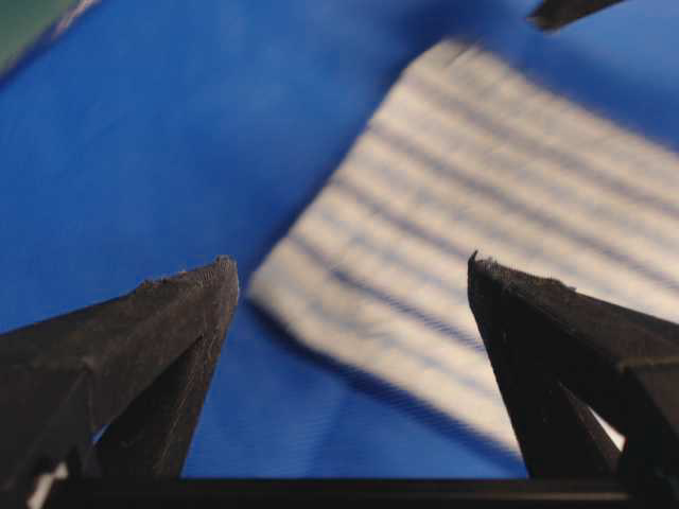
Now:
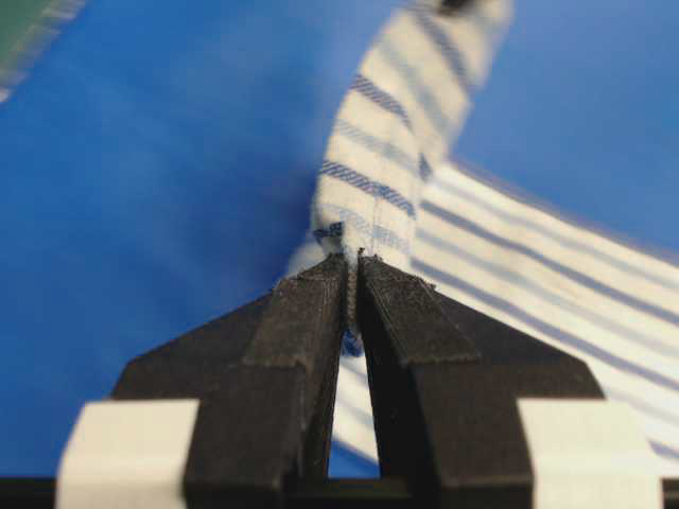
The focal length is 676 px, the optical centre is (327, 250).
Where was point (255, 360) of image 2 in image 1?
on the gripper
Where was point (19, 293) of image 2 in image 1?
[115, 226]
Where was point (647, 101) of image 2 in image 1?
out of view
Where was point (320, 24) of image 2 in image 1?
out of view
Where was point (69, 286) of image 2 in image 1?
[175, 226]
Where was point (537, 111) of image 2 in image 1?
out of view
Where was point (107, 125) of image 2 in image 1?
[234, 52]
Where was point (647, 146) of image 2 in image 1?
out of view
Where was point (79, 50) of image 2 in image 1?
out of view
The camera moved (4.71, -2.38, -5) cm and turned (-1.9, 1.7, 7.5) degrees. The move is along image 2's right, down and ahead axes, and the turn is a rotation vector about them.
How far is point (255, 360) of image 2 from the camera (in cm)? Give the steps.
Same point in image 1: it moves with the camera, so can't triangulate
Depth by eye ≈ 8.4 cm
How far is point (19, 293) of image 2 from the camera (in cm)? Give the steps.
Same point in image 1: (115, 226)
Lens distortion: small
Without the rotation = (115, 226) rotated by (1.9, -1.7, -7.5) degrees = (90, 233)
Shift in x = 90 − 19 = 71 px
Pixels from centre = 90 − 327 = -237 px
Depth = (focal length × move right − pixels from centre × move ahead) ÷ shift = (676 × 4.71 − (-237) × (-5)) ÷ 71 = (3183.96 − 1185) ÷ 71 = 1998.96 ÷ 71 = 28.2 cm
